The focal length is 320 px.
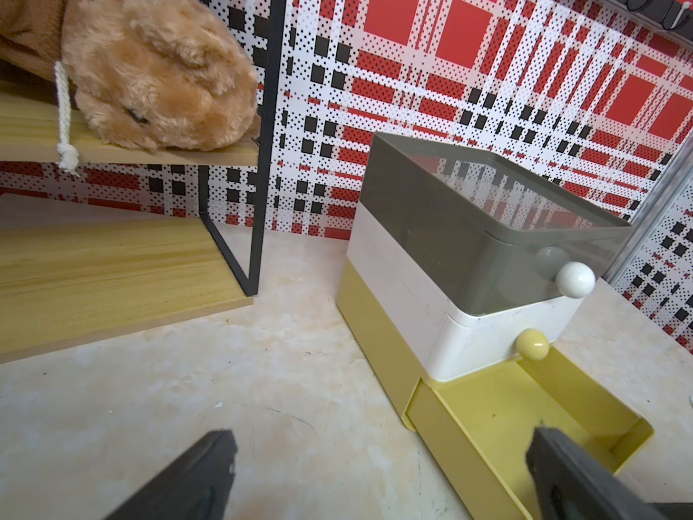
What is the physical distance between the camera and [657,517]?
5.4cm

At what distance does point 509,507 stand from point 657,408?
379 mm

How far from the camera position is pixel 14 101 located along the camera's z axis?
0.285 m

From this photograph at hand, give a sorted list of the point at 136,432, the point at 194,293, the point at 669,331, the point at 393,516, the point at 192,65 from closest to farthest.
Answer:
the point at 192,65, the point at 393,516, the point at 136,432, the point at 194,293, the point at 669,331

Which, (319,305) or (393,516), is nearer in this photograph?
(393,516)

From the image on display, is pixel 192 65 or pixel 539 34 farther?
pixel 539 34

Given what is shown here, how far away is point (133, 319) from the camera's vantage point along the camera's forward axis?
13.62 inches

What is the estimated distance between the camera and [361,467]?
10.86 inches

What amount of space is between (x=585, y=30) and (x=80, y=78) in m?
0.649

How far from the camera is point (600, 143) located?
58.8cm

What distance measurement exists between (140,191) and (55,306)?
0.802ft

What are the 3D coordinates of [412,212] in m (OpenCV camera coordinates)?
(0.059, -0.039, 0.278)

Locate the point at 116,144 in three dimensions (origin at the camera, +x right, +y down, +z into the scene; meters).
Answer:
(-0.169, -0.081, 0.261)

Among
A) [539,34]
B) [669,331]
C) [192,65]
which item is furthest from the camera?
[669,331]

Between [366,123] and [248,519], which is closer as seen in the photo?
[248,519]

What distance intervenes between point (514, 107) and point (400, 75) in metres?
0.216

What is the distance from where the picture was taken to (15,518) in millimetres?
221

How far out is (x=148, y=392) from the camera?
11.82 inches

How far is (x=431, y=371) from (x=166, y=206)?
19.35 inches

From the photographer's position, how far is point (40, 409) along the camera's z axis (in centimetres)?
27.5

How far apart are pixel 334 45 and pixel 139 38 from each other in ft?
1.038

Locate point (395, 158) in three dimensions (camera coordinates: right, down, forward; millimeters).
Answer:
(48, -88, 297)

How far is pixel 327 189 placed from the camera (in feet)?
1.916
